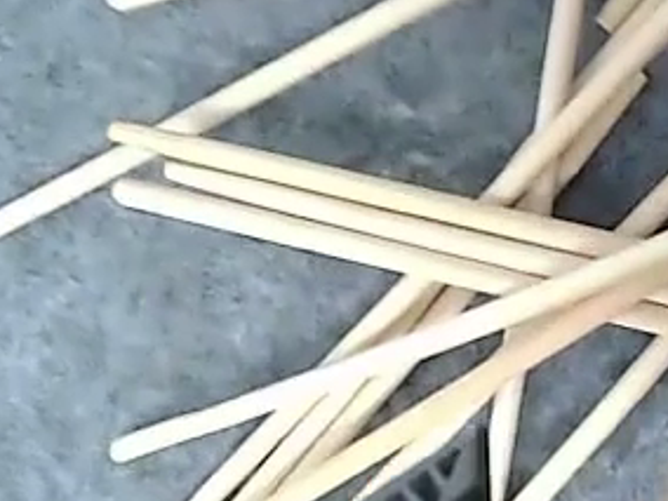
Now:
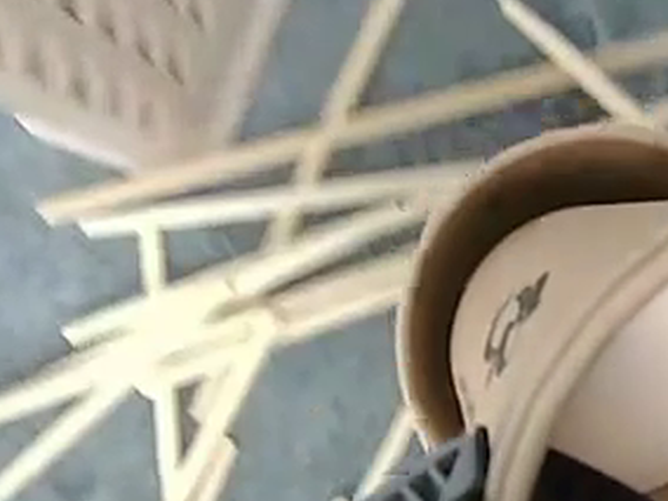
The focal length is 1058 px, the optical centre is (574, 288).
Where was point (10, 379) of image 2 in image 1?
out of view
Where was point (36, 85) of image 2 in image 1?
out of view
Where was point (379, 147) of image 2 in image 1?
out of view
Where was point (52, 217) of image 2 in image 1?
out of view
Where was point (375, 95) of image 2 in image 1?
out of view
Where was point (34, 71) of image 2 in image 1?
out of view
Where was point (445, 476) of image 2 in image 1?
on the gripper
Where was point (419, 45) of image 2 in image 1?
out of view
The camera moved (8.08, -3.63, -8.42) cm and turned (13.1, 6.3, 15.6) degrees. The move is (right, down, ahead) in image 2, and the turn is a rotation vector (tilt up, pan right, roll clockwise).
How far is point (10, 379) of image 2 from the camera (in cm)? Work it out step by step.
In image 1: out of view, so can't triangulate
Estimated depth ≈ 31.0 cm
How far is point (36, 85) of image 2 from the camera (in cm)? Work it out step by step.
In image 1: out of view, so can't triangulate
Estimated depth ≈ 23.2 cm
